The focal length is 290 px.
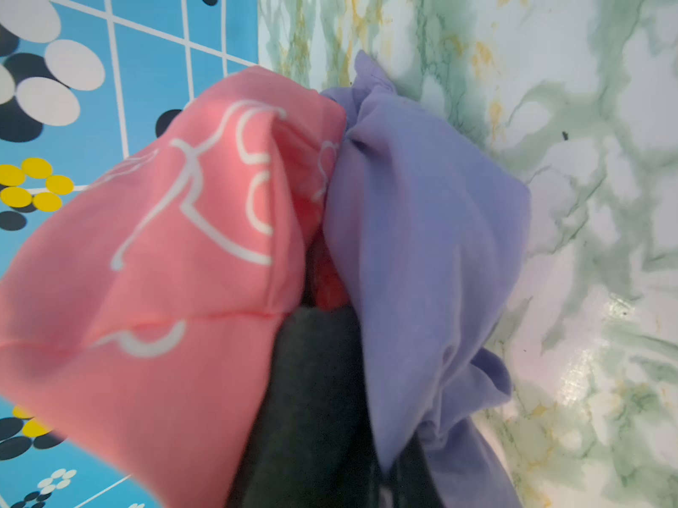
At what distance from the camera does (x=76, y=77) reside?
13.01 inches

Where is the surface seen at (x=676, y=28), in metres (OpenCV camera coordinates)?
(0.136, -0.086, 0.094)

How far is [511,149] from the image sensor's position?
0.152m

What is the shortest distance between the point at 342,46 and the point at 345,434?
0.275 meters

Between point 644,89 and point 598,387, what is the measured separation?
0.141 m

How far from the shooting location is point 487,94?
0.514ft

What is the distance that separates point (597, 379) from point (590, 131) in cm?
12.4

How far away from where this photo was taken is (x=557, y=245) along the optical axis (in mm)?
142

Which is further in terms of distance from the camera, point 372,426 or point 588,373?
point 588,373

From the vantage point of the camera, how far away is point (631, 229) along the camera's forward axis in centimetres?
11.6

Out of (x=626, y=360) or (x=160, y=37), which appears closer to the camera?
(x=626, y=360)

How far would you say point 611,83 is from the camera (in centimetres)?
11.3

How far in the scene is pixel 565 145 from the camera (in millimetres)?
131

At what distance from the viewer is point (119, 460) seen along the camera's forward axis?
0.065m

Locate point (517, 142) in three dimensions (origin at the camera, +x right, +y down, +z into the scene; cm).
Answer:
(10.2, -6.0, 14.9)

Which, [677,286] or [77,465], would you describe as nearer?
[677,286]
